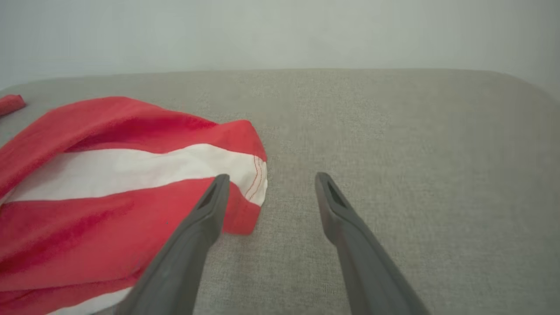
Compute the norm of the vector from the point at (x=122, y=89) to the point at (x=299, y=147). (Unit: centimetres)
about 30.2 centimetres
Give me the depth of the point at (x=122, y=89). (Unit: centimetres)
about 32.2 centimetres
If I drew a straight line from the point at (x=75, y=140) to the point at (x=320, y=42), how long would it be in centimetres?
about 44.0 centimetres
